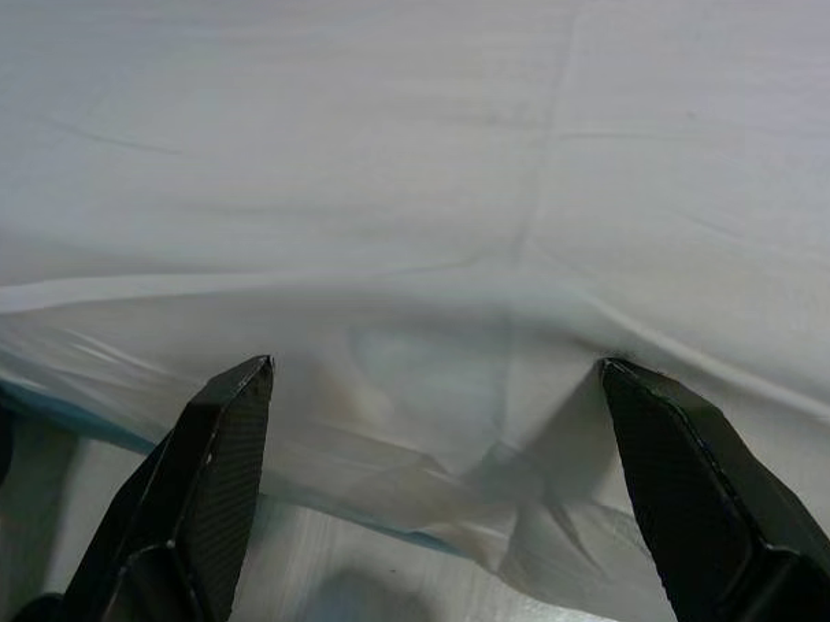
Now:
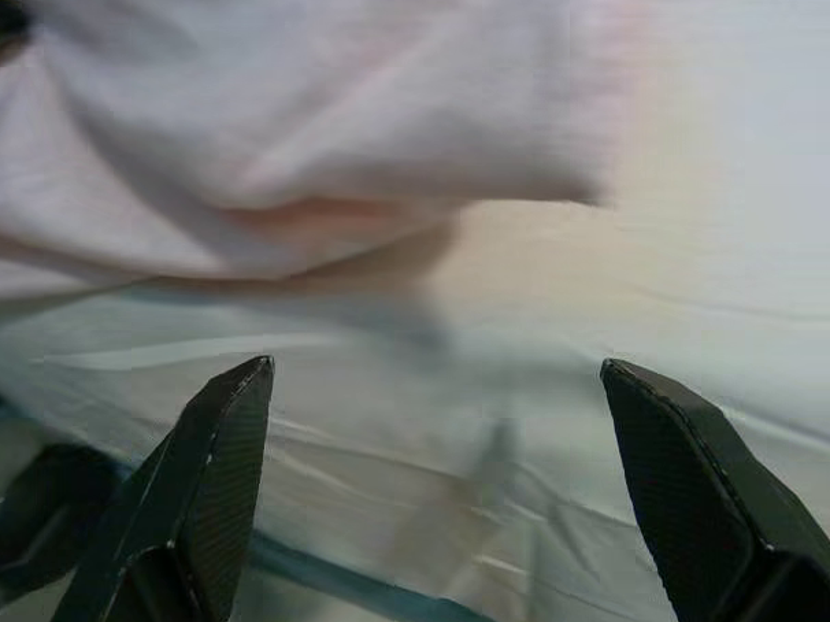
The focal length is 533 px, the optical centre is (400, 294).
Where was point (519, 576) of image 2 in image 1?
[500, 539]
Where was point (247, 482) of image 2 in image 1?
on the gripper
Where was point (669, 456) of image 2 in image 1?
on the gripper
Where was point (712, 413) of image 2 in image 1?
on the gripper
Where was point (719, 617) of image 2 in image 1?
on the gripper
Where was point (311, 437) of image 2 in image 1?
hidden
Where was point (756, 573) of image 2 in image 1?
on the gripper
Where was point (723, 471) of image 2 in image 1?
on the gripper
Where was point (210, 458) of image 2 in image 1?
on the gripper
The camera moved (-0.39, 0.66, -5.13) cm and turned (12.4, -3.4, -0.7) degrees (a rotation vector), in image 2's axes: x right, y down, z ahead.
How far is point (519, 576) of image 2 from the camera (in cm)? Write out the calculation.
Same point in image 1: (500, 539)
Lens distortion: small
Without the rotation = (500, 539) rotated by (-12.4, 3.4, 0.7) degrees = (546, 704)
Disparity in y = 704 − 576 = 128 px
Pixels from centre = 704 − 294 = 410 px
Depth = (focal length × move down − pixels from centre × move ahead) ÷ disparity = (533 × 0.66 − 410 × (-5.13)) ÷ 128 = (351.78 − (-2103.3)) ÷ 128 = 2455.08 ÷ 128 = 19.2 cm
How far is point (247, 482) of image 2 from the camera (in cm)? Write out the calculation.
Same point in image 1: it moves with the camera, so can't triangulate
Depth ≈ 8.8 cm
